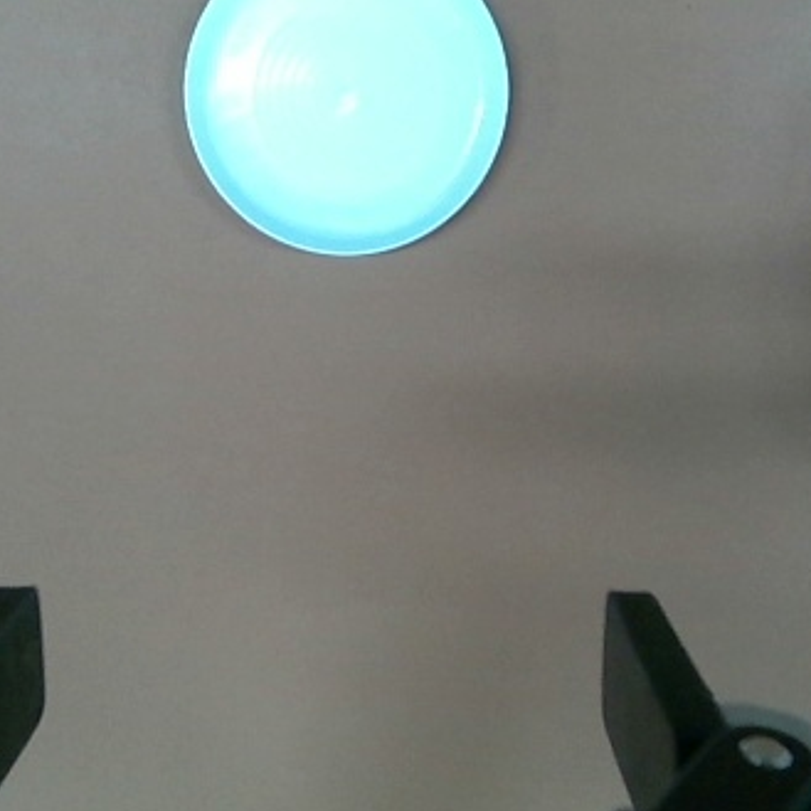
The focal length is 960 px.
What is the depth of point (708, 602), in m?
0.605
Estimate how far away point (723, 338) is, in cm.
58.0
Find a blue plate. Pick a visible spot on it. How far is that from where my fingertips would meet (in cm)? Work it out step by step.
Where the fingertips would meet: pixel (322, 645), depth ≈ 16.4 cm
Blue plate: pixel (343, 87), depth ≈ 55.8 cm
Ahead = object depth - fingertip depth = 55.8 - 16.4 = 39.4 cm
Right of the fingertips ≈ -1.2 cm
Down from the fingertips ≈ -17.7 cm
Total distance = √(ahead² + right² + down²) = √(39.4² + (-1.2)² + (-17.7)²) = 43.2 cm
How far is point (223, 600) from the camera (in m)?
0.611
